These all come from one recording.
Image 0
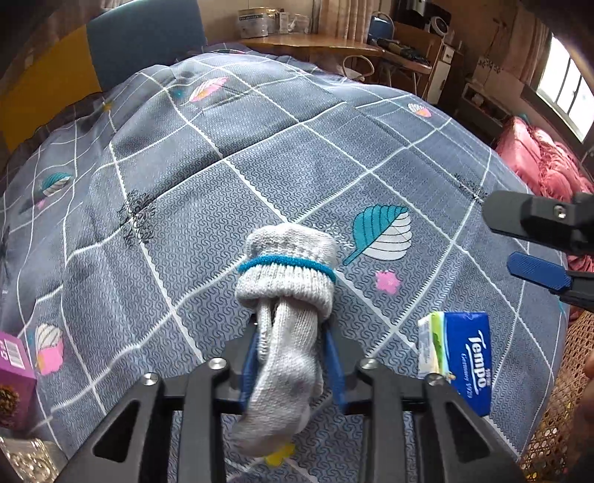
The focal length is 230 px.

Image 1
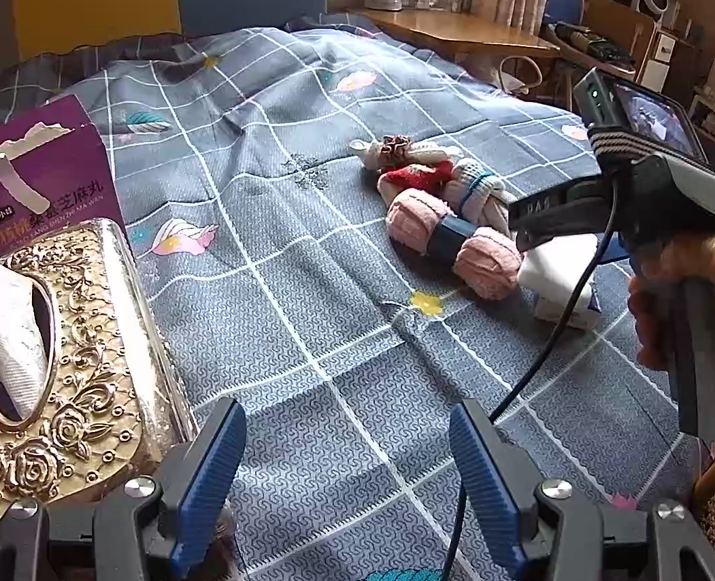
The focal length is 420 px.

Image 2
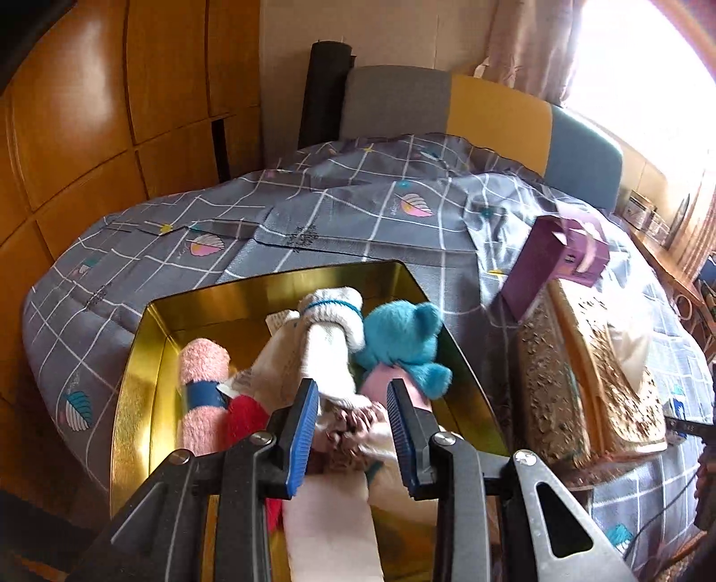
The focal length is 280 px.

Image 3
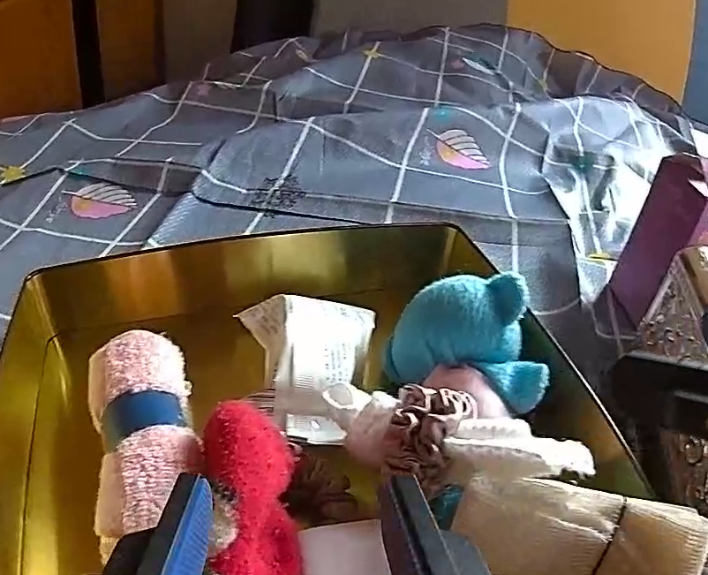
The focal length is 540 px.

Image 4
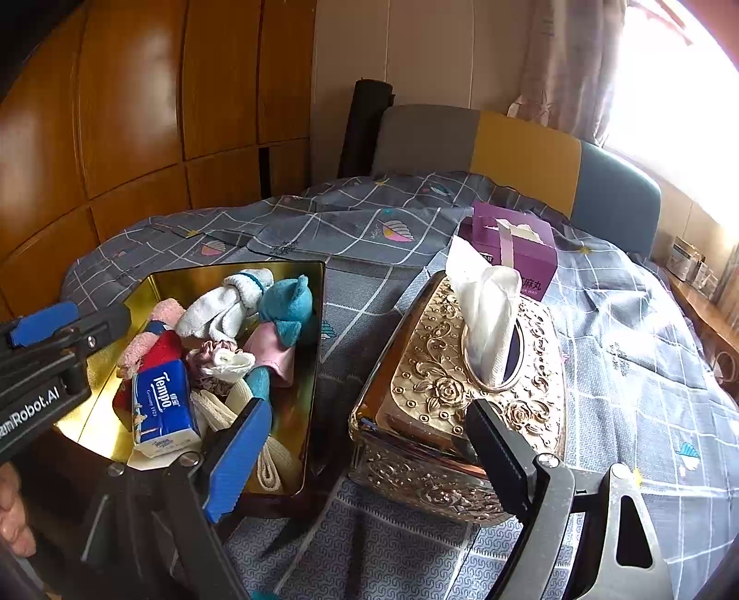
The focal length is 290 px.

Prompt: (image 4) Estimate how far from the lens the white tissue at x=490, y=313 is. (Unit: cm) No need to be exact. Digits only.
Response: 14

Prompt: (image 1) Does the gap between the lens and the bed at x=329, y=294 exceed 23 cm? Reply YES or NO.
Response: YES

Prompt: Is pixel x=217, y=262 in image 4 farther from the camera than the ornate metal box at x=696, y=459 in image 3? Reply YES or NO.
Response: YES

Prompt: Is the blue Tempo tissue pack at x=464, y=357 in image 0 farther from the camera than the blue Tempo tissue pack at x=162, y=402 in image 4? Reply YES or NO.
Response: NO

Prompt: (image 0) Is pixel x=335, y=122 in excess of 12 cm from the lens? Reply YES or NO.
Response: YES

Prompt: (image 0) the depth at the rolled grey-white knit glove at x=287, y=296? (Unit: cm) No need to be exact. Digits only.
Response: 10

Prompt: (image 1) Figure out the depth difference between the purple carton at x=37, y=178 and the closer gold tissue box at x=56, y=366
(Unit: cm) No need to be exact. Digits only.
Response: 7

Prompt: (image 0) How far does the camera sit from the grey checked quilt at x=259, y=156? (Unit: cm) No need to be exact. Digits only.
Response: 21

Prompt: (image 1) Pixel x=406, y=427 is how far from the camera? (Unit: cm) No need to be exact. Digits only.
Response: 24

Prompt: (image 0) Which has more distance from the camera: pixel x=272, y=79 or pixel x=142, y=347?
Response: pixel x=272, y=79

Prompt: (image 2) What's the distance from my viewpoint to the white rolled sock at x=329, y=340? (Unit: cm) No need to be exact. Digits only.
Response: 19

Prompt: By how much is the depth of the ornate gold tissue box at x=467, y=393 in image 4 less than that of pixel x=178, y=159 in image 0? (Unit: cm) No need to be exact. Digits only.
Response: 7

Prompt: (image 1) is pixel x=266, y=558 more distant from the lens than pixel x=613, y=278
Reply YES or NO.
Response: NO

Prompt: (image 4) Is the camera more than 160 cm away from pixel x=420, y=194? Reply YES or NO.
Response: NO

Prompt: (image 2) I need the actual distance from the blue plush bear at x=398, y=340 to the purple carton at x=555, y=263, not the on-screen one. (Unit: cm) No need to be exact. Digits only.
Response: 19

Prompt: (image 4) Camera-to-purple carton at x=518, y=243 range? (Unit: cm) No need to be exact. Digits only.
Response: 24

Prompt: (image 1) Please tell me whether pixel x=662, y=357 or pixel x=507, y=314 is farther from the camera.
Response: pixel x=507, y=314

